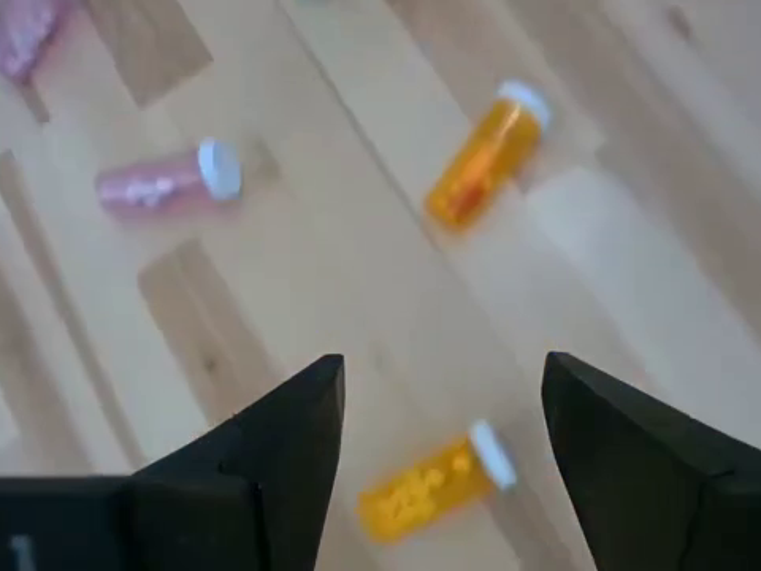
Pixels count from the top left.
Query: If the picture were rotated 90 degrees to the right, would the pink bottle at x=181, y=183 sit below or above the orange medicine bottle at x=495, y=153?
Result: above
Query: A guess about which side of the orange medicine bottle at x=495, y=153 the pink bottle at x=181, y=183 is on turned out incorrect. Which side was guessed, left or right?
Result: right
